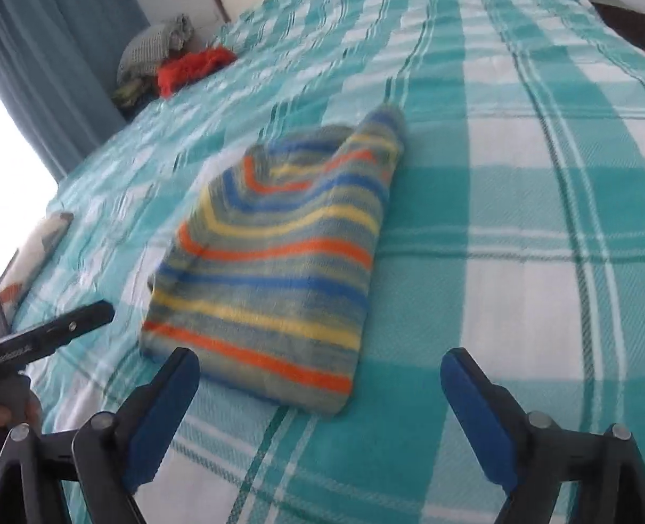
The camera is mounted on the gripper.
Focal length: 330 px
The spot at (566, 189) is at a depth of 18.6 centimetres.
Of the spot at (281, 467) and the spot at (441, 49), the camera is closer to the spot at (281, 467).
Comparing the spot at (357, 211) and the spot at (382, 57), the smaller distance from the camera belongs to the spot at (357, 211).
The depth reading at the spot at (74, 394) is 24.5 centimetres.
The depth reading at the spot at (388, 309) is 19.2 centimetres.
